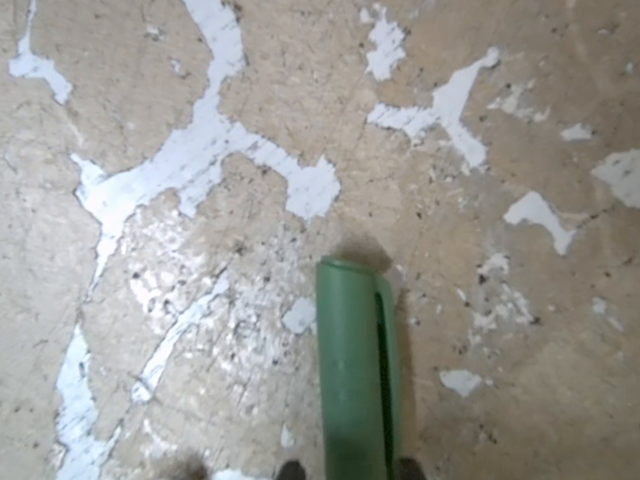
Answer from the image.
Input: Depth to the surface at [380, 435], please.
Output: 10.5 cm
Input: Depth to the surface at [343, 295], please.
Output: 10.2 cm
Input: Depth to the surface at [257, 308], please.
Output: 11.6 cm
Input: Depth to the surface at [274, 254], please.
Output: 11.5 cm
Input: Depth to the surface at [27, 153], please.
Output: 11.7 cm
